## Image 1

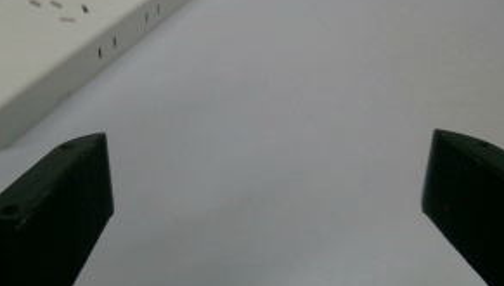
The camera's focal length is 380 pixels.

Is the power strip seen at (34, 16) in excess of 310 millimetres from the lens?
Nope.
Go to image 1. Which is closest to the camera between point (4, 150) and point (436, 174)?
Point (436, 174).
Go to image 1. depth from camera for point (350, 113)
234 millimetres.
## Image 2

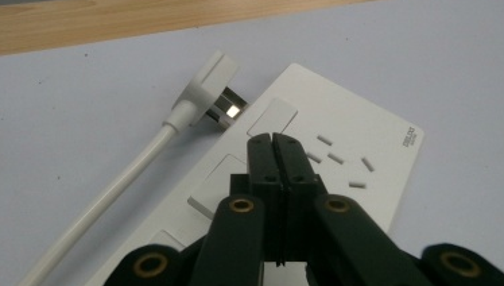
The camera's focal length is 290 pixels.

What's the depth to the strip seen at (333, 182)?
135 millimetres.
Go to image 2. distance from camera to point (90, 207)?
117 millimetres.
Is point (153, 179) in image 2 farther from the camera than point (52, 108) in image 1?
Nope.
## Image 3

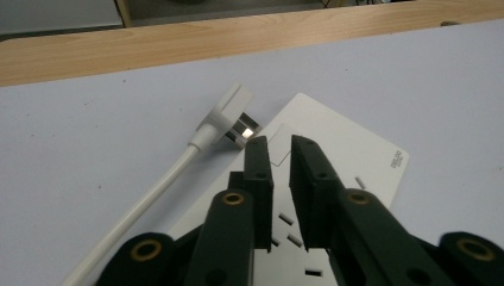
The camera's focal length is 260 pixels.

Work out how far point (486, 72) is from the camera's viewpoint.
268 millimetres.
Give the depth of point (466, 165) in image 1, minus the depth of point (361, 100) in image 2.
-81 millimetres.
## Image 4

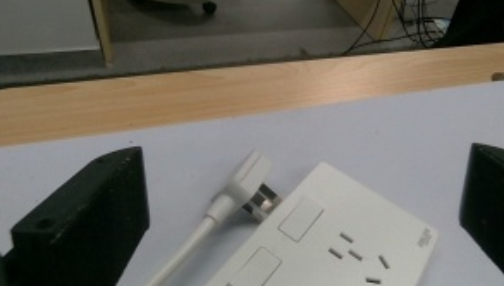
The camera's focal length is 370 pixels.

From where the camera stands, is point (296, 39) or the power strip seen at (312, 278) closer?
The power strip seen at (312, 278).
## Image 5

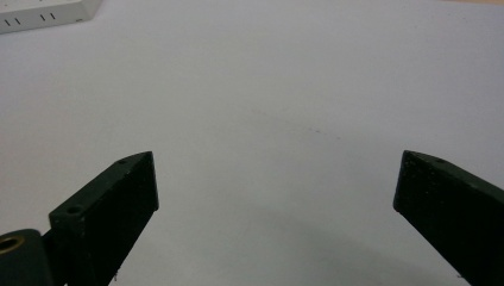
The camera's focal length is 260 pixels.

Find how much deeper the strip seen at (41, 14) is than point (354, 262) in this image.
198 millimetres.
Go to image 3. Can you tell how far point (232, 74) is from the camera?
225 millimetres.
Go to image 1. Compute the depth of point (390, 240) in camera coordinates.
185 millimetres.
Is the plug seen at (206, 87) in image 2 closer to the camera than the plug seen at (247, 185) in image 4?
Yep.
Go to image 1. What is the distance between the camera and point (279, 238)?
172 millimetres.
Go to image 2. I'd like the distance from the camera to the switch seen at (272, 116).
151 millimetres.
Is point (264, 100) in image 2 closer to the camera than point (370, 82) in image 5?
Yep.
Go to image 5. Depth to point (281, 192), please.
153 millimetres.
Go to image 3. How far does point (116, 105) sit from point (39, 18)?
1272 millimetres.
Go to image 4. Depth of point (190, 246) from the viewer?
199 millimetres.
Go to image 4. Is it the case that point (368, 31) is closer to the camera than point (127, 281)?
Nope.
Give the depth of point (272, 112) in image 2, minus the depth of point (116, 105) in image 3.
-40 millimetres.
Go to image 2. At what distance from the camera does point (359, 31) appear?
247 millimetres.
